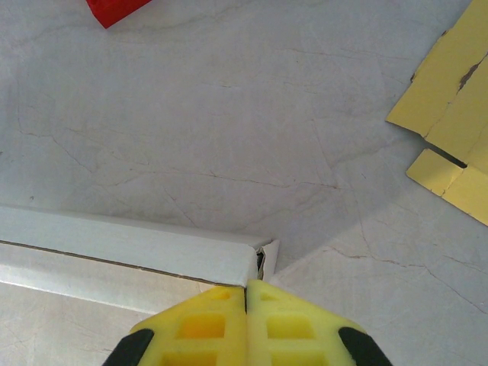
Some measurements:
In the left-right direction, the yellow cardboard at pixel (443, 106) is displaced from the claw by 14.5 cm right.
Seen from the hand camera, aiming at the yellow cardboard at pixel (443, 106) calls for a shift up.
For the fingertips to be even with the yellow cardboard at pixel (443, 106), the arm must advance 15.2 cm.
